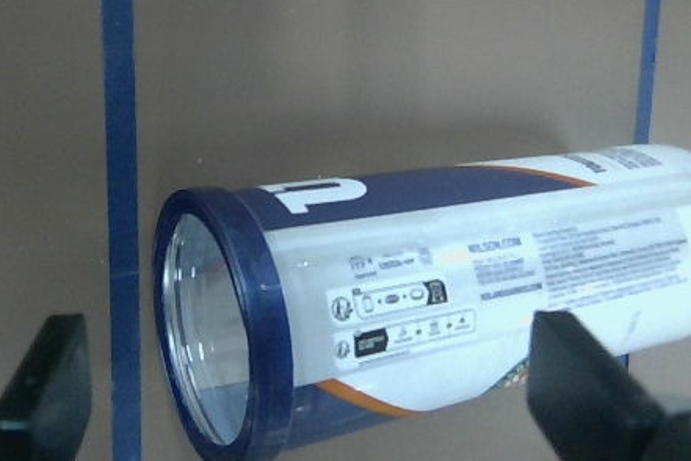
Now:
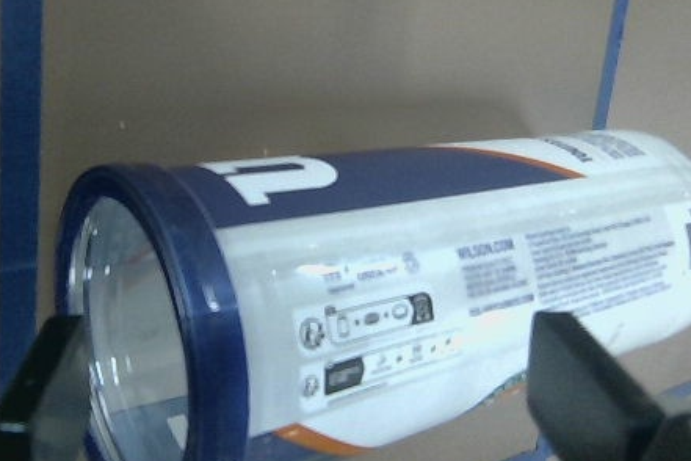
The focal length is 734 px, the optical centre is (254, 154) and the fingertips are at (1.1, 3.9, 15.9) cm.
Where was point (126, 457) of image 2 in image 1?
[209, 416]
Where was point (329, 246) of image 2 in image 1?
[356, 243]
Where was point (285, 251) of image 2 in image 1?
[319, 247]
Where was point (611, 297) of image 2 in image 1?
[623, 287]
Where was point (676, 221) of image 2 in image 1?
[688, 222]
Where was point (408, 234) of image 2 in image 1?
[424, 233]
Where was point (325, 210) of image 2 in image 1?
[354, 216]
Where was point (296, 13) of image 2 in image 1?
[338, 62]
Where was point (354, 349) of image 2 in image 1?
[378, 322]
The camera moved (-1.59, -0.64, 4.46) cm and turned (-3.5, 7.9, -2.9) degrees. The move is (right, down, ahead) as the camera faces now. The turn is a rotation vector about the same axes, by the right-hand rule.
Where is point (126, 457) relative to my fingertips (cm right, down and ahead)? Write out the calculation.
Same point in image 1: (209, 416)
Lens distortion: small
With the camera's turn undone = (209, 416) rotated by (3.5, -7.9, 2.9) degrees = (96, 366)
Shift in y = 366 - 457 = -91 px
Pixels from centre = 366 - 154 = 212 px
Depth = (focal length × move down - pixels from centre × move ahead) / shift = (734 × (-0.64) - 212 × 4.46) / (-91) = (-469.76 - 945.52) / (-91) = -1415.28 / (-91) = 15.6 cm
Right of the camera = (x - centre x) × depth / focal length = (126 - 254) × 15.6 / 734 = -2.7 cm
Down from the camera = (y - centre y) × depth / focal length = (457 - 154) × 15.6 / 734 = 6.4 cm
Offset = (right, down, depth) - fingertips = (-2.7, 6.4, 15.6) - (1.1, 3.9, 15.9) = (-3.8, 2.5, -0.3) cm
Between the fingers? no
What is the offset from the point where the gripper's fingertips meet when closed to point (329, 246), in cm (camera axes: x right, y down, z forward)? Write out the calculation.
Same point in image 1: (356, 243)
Lens distortion: small
With the camera's turn undone = (356, 243) rotated by (3.5, -7.9, 2.9) degrees = (250, 200)
Shift in x = 250 - 329 = -79 px
Pixels from centre = 250 - 254 = -4 px
Depth = (focal length × move right - pixels from centre × move ahead) / shift = (734 × (-1.59) - (-4) × 4.46) / (-79) = (-1167.06 - (-17.84)) / (-79) = -1149.22 / (-79) = 14.5 cm
Right of the camera = (x - centre x) × depth / focal length = (329 - 254) × 14.5 / 734 = 1.5 cm
Down from the camera = (y - centre y) × depth / focal length = (246 - 154) × 14.5 / 734 = 1.8 cm
Offset = (right, down, depth) - fingertips = (1.5, 1.8, 14.5) - (1.1, 3.9, 15.9) = (0.4, -2.1, -1.4) cm
Between the fingers? no
